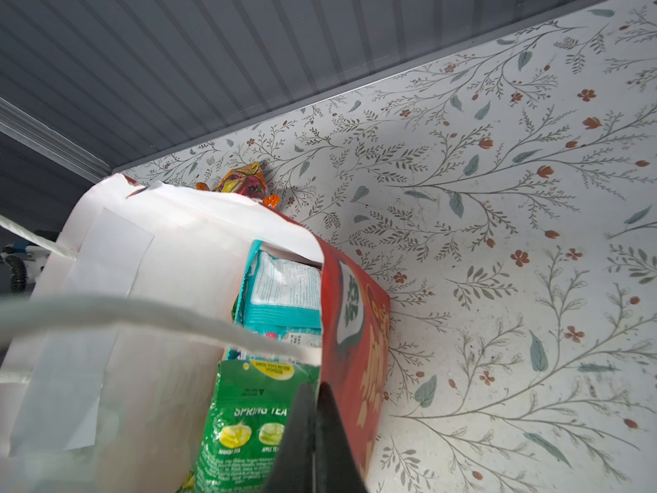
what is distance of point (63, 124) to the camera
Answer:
0.620 m
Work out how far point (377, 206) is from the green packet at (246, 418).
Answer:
0.315 m
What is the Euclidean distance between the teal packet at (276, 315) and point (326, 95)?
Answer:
0.451 m
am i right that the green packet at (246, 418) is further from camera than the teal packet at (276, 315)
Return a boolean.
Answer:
False
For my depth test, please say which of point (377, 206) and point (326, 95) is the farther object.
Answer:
Point (326, 95)
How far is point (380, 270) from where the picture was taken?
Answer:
0.363 m
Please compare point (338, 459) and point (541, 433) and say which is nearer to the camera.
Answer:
Point (338, 459)
